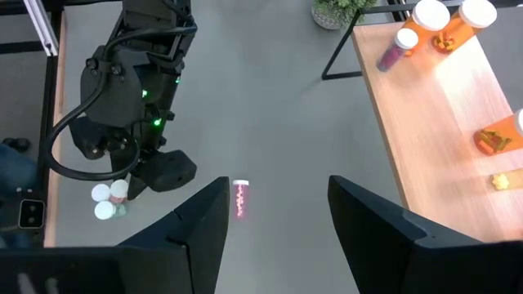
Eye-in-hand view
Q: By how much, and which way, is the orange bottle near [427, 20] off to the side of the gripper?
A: 20cm right, more or less.
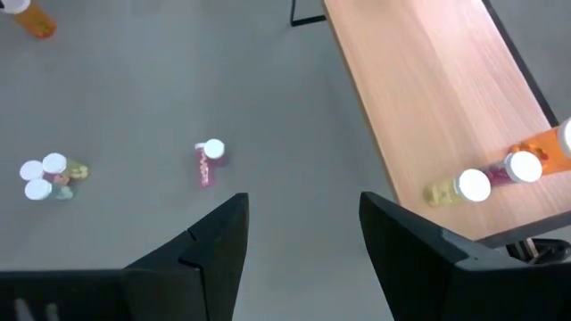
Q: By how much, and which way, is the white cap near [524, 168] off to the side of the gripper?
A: 19cm right, more or less.
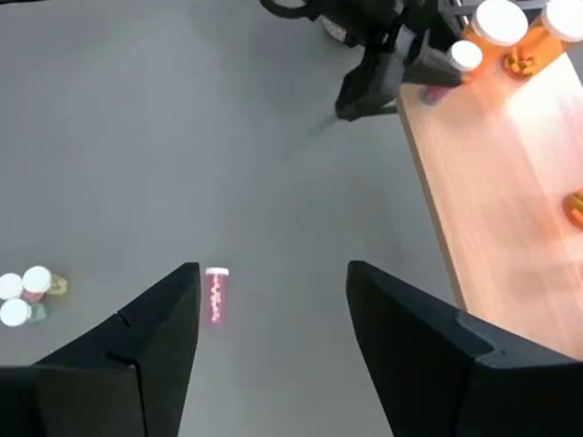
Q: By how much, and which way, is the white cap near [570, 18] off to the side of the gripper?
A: 27cm right, more or less.
